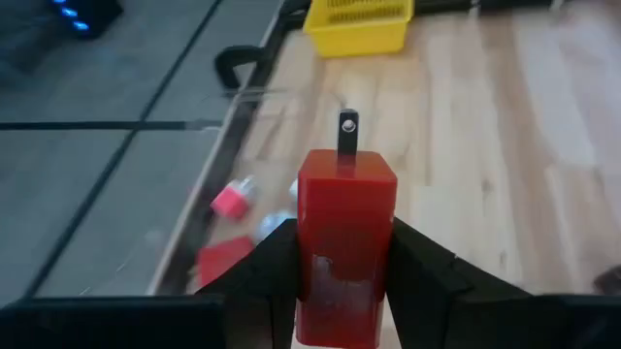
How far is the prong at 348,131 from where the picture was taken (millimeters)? I'd say 98 mm.
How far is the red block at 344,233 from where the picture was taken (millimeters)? I'd say 84 mm.
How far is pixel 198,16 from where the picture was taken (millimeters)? I'd say 2701 mm.
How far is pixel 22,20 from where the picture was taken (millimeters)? I'd say 2914 mm.
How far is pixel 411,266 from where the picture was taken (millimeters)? I'd say 76 mm.
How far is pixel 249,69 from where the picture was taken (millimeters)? I'd say 497 mm.
